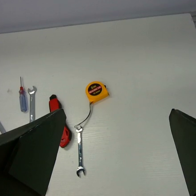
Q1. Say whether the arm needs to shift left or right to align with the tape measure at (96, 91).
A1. left

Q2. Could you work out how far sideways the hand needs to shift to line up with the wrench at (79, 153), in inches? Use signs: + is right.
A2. -3.5

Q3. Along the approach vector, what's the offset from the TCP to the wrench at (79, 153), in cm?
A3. 7.8

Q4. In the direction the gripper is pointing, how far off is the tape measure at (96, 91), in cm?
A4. 22.8

